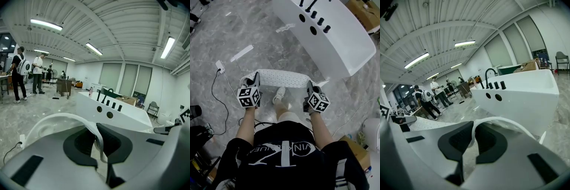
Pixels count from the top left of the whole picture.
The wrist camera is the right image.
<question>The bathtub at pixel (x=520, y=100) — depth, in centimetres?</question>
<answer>43.2</answer>
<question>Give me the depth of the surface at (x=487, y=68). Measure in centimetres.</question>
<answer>419.3</answer>
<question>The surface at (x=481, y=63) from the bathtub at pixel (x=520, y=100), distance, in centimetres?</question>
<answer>488.8</answer>
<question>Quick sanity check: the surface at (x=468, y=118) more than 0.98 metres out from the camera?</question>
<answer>yes</answer>
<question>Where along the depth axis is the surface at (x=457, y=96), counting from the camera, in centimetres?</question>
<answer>406.7</answer>
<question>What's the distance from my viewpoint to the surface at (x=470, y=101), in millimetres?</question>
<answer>2159</answer>
